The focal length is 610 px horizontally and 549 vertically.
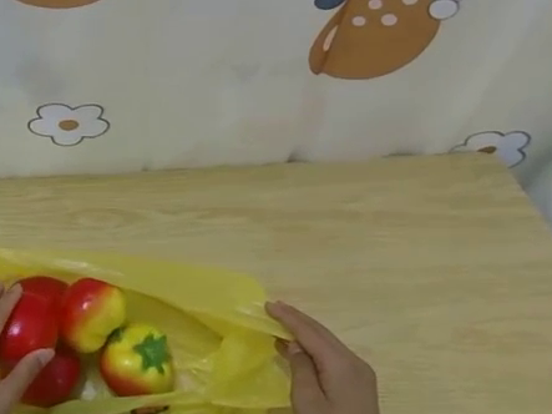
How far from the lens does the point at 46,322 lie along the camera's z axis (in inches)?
20.81

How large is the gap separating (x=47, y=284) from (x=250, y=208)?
1.010 ft

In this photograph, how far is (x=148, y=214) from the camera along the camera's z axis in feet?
2.513

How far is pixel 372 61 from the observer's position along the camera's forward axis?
2.330 ft

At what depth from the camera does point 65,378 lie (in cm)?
55.9

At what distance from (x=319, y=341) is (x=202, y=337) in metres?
0.169

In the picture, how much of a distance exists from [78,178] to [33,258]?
234mm

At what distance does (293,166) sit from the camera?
846mm

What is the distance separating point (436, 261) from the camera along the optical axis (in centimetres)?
74.2

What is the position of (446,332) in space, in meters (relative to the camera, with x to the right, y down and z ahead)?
(0.149, 0.128, 0.677)

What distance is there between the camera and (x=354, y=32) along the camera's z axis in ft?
2.177

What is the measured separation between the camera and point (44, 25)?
1.679 ft

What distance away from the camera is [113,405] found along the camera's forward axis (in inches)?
21.18

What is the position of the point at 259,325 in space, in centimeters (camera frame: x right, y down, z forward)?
(-1.6, 11.3, 56.6)

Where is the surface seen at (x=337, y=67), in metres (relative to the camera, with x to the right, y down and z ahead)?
(0.065, -0.167, 0.706)
